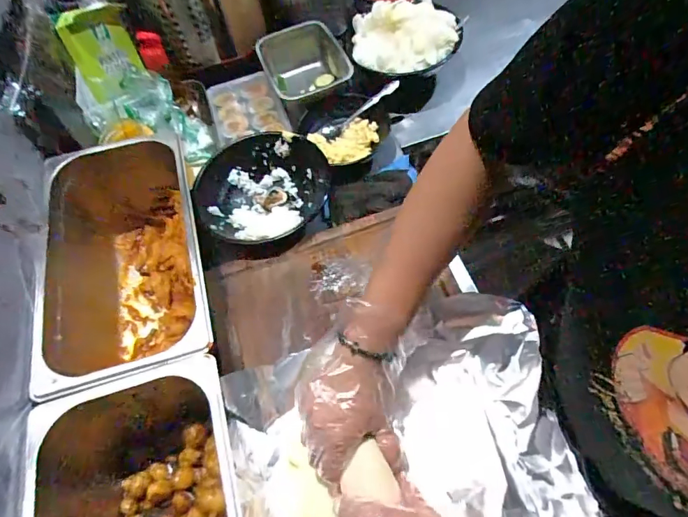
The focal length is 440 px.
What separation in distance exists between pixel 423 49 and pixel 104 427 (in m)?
0.694

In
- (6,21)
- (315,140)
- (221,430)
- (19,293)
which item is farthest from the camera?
(315,140)

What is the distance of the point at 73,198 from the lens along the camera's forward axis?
1.922 feet

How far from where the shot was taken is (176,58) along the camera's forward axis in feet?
2.483

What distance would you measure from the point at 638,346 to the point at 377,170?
45.1 cm

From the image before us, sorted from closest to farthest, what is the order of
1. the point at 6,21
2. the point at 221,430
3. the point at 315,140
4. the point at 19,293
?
the point at 221,430 → the point at 19,293 → the point at 6,21 → the point at 315,140

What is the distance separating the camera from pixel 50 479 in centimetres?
43.1

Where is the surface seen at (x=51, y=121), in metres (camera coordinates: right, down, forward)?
(-0.364, -0.171, 0.545)

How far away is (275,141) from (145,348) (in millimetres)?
345

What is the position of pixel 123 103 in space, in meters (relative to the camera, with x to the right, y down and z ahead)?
(-0.316, -0.222, 0.625)

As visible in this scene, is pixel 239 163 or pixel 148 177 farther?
pixel 239 163

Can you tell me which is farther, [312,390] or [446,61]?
[446,61]

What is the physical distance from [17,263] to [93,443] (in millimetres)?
205

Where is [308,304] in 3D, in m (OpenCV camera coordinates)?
(-0.045, 0.058, 0.544)

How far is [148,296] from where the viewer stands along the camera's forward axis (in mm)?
615

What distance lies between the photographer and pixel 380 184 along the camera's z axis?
659mm

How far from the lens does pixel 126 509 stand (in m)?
0.460

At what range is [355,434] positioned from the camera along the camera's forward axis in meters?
0.401

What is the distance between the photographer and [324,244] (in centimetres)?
58.8

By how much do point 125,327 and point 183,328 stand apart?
0.099 meters

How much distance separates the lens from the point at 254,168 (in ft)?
2.236

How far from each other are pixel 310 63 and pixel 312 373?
0.620 m
